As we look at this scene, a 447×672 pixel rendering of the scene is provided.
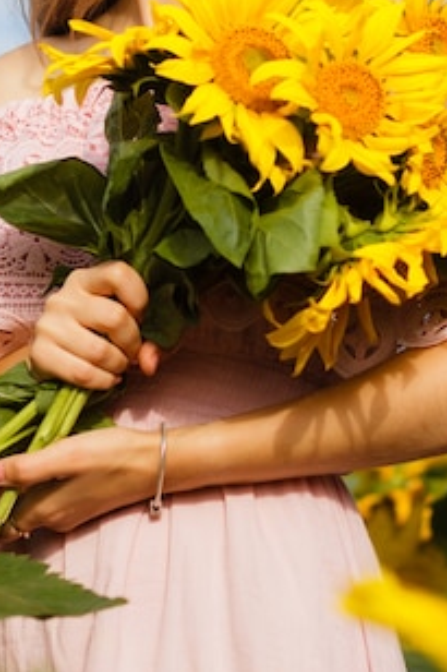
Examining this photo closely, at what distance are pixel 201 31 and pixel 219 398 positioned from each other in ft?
1.35

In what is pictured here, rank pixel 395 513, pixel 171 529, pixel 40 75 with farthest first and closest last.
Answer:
pixel 395 513 → pixel 40 75 → pixel 171 529

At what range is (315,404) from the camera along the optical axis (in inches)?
69.7

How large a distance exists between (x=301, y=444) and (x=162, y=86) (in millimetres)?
354

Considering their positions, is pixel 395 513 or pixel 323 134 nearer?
pixel 323 134

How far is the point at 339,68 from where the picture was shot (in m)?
1.54

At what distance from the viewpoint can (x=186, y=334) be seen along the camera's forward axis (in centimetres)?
183

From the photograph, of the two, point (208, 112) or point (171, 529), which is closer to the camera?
point (208, 112)

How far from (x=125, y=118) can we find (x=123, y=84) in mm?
39

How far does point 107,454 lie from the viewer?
1.70 m

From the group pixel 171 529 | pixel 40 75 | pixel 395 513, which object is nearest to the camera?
pixel 171 529

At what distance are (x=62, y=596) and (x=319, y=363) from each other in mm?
811

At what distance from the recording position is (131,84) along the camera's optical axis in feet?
5.44

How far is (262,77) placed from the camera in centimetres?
151

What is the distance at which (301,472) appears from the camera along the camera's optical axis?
5.89 feet

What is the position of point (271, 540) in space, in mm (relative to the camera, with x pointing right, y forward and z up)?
(43, 1792, -185)

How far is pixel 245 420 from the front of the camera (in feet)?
5.82

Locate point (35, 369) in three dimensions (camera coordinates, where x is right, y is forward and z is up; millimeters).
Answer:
(-164, 1709, -30)

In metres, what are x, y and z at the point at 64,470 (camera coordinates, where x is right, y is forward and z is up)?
(-0.14, 1.66, -0.11)

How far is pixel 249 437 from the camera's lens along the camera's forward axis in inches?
69.1

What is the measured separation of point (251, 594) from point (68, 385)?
247 millimetres

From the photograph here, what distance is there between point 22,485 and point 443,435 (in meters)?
0.39

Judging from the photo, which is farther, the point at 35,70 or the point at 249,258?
the point at 35,70
